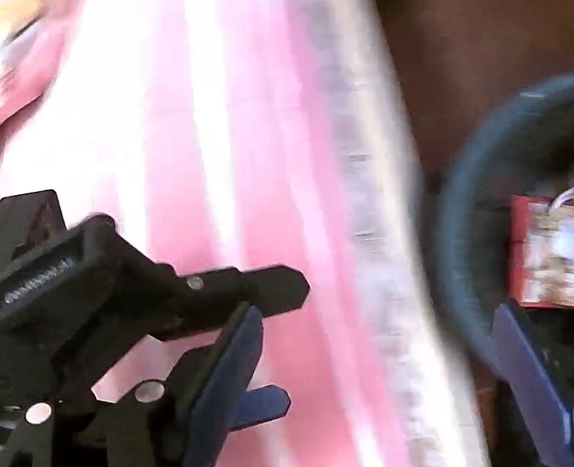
Calculate the distance from the spot at pixel (42, 347) to the spot at pixel (142, 313). I need it in centimetres. Leave out the unit.
Answer:
4.2
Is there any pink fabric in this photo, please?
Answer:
Yes, there is pink fabric with paler stripes in the photo.
Estimate depth: the round blue-rimmed trash bin @ (458, 178). I need it in centimetres. Leave out the unit.
Answer:
33.4
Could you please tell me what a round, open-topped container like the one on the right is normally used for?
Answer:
A container like that is normally used for holding things, such as rubbish or other loose items.
I want to know how far the pink striped bed @ (216, 111) is from the camera. I need it in centimetres. Leave out the unit.
Answer:
29.9
dist the round blue-rimmed trash bin @ (458, 178) to the pink striped bed @ (216, 111) in centimetres? Leave out the unit.
Answer:
21.0
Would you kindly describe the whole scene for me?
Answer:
The dark fingers of a gripper reach in from the lower left over a pink and white striped cloth surface. To the right is a dark, round container with a red and white item inside it, next to a brown surface. Much of the background is blurry.
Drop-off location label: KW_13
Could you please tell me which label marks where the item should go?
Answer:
The item should go to the location labelled KW_13.
